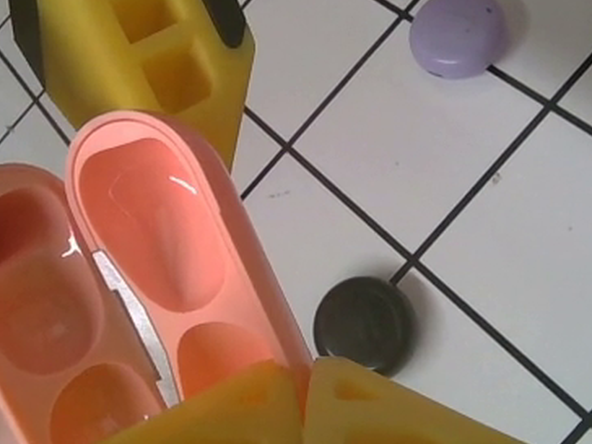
Of the two, the spot at pixel (x=231, y=317) and the spot at pixel (x=503, y=410), the one nearest the camera is the spot at pixel (x=231, y=317).
In this image, the depth of the spot at pixel (x=98, y=62) is roughly 4.1 inches.
From where the picture was taken, the spot at pixel (x=238, y=56) is about 4.3 inches away.
